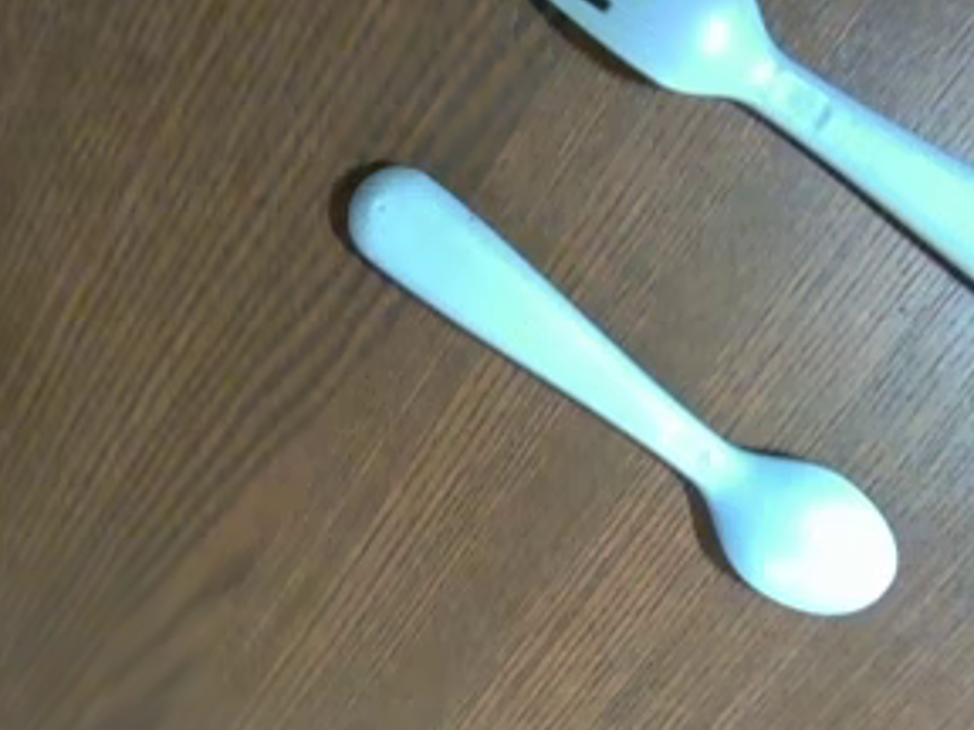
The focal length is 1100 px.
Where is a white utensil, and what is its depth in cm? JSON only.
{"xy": [803, 532], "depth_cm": 25.9}
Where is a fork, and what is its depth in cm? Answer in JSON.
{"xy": [661, 1], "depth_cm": 21.7}
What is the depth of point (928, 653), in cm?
27.9
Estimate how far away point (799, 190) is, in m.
0.240
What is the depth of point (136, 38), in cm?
23.1
